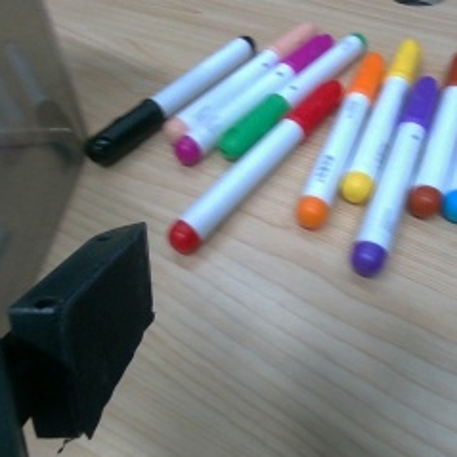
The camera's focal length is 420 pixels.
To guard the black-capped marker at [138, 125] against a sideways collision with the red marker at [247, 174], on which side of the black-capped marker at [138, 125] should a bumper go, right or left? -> Right.
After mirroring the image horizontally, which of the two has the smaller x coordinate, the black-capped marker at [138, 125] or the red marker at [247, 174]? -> The red marker.
